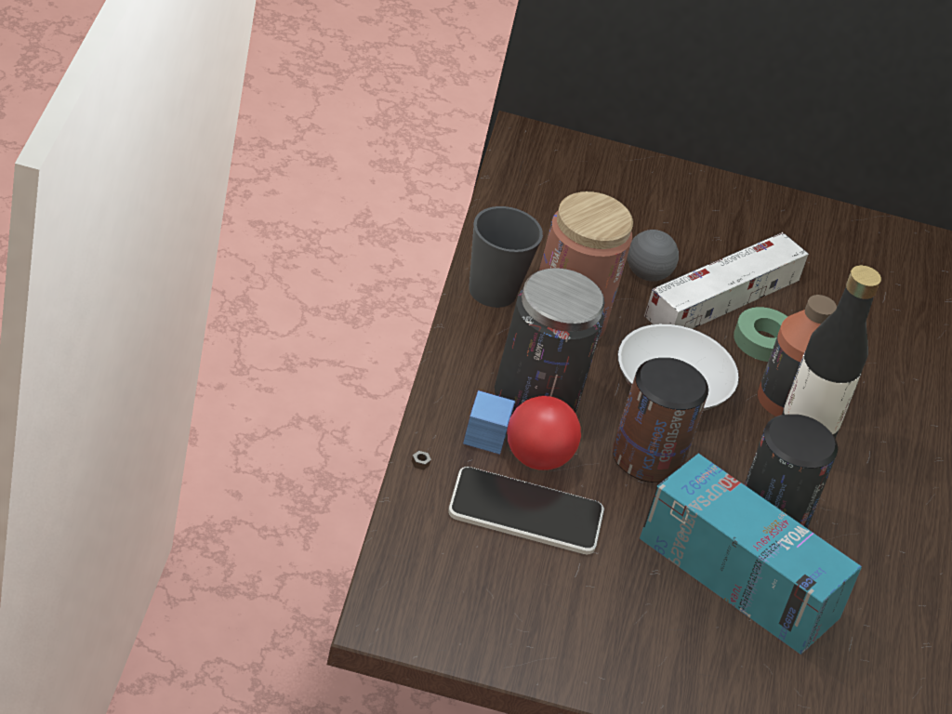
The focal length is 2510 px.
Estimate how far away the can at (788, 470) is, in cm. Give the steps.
Actual span ≈ 9.3 cm
Opposite edges: (775, 505), (810, 417)
Span in pixels = sqrt((810 - 775)^2 + (505 - 417)^2) = 95 px
Depth = focal length * actual span / span in pixels = 2510 * 9.3 / 95 = 245.7 cm
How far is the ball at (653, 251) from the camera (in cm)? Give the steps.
Actual span ≈ 5.4 cm
Opposite edges: (646, 279), (660, 231)
Span in pixels = sqrt((660 - 646)^2 + (279 - 231)^2) = 50 px
Depth = focal length * actual span / span in pixels = 2510 * 5.4 / 50 = 271.1 cm
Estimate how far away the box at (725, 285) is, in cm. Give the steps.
Actual span ≈ 5.6 cm
Opposite edges: (715, 261), (736, 308)
Span in pixels = sqrt((736 - 715)^2 + (308 - 261)^2) = 51 px
Depth = focal length * actual span / span in pixels = 2510 * 5.6 / 51 = 275.6 cm
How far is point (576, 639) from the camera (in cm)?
233.4
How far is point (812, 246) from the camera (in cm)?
284.6
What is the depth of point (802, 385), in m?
2.520
